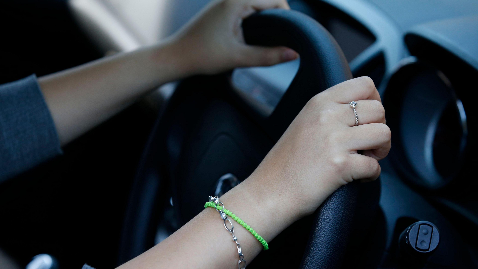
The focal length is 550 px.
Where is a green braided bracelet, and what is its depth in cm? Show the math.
Location: (240, 222)
Endpoints: (208, 201), (268, 244)
Span in pixels = sqrt((268 - 208)**2 + (244 - 201)**2) = 74 px
Real span ~ 5.6 cm
Distance = focal length * real span / span in pixels = 550 * 5.6 / 74 = 41.6 cm
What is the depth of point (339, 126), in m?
0.408
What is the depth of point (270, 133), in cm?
53.2
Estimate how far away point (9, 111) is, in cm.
61.9
